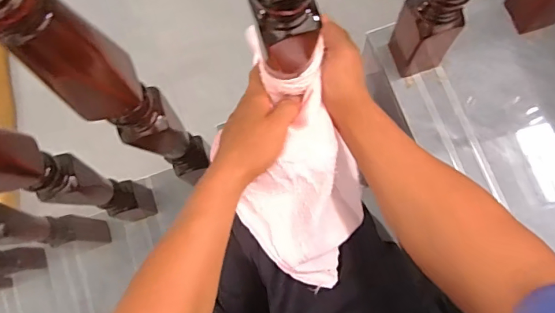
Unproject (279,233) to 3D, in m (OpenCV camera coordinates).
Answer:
(0.002, 0.088, 0.535)

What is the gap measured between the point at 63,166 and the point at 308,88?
33.2 cm

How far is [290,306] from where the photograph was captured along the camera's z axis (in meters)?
0.582

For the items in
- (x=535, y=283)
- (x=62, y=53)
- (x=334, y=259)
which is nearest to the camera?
(x=62, y=53)

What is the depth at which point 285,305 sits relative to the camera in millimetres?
586

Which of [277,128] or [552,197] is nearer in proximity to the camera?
[277,128]

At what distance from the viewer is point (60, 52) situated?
326 mm

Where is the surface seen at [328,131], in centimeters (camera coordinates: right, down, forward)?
(5.7, -2.8, 51.0)

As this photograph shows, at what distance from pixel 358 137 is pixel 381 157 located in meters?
0.036

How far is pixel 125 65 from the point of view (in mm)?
408

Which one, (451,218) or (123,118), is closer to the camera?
(451,218)

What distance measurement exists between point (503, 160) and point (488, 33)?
0.587ft

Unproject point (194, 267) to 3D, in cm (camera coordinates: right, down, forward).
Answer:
(-7.5, 9.9, 41.9)

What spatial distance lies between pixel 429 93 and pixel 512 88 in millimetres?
109

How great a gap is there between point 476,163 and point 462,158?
19 millimetres

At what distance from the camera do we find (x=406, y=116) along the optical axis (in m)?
0.598

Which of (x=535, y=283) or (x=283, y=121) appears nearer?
(x=535, y=283)

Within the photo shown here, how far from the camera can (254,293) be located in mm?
678

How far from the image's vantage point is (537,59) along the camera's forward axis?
23.68 inches

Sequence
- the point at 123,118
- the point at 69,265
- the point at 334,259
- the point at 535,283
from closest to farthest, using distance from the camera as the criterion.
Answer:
the point at 535,283 → the point at 123,118 → the point at 334,259 → the point at 69,265

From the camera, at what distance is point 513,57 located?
60.7 centimetres

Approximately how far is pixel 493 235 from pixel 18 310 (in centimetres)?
131.7

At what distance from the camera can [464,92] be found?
0.596 meters
